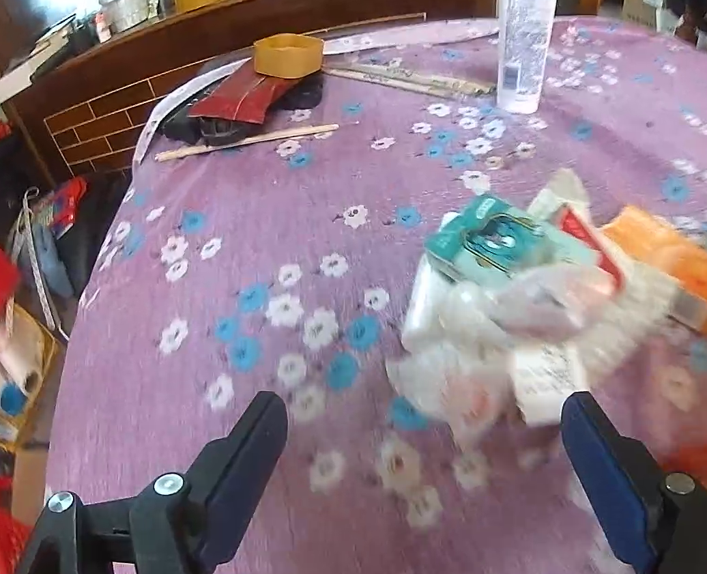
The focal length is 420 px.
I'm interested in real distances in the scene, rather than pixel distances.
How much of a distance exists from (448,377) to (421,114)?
1.013ft

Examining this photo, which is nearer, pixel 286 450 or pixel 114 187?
pixel 286 450

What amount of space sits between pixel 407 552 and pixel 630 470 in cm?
13.2

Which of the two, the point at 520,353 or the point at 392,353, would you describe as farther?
the point at 392,353

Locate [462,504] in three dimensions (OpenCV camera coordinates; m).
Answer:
(0.047, 0.102, 0.173)

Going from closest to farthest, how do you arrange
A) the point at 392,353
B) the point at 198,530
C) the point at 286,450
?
the point at 198,530
the point at 286,450
the point at 392,353

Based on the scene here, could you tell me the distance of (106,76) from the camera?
0.745 metres

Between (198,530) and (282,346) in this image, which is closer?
(198,530)

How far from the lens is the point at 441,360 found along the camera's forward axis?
16.8cm

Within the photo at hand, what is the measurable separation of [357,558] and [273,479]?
5.8 centimetres

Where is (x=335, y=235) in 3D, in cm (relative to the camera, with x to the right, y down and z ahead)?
(-1.3, -3.6, 29.7)

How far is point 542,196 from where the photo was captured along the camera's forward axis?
24.8 cm

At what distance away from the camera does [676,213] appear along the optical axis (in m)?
0.262

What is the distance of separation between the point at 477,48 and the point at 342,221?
14.91 inches

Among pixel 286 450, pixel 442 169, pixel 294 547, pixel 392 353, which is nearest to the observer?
pixel 294 547

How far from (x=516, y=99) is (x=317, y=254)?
257mm

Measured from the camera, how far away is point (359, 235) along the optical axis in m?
0.293

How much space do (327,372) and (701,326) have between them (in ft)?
0.744

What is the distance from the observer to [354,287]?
0.871 feet

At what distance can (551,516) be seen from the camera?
160mm

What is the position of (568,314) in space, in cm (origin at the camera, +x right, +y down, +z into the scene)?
(7.5, 1.0, 13.3)

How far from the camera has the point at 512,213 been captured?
8.31 inches

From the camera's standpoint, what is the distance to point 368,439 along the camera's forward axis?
0.203m
